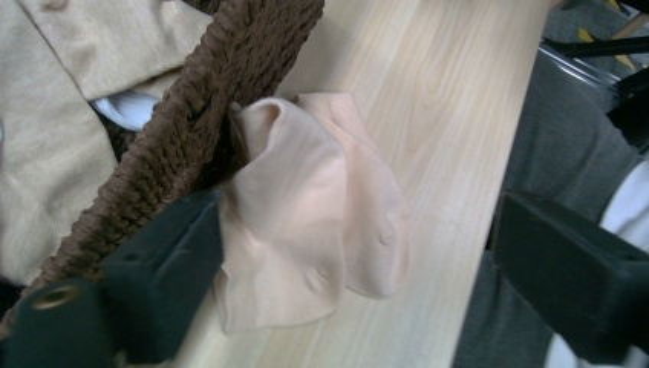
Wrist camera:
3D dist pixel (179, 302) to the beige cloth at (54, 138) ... 150 millimetres
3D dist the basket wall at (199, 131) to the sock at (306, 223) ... 101 millimetres
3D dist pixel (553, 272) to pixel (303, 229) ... 135 millimetres
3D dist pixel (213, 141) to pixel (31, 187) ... 100 millimetres
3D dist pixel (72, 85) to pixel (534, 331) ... 371 millimetres
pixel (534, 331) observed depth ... 279 millimetres
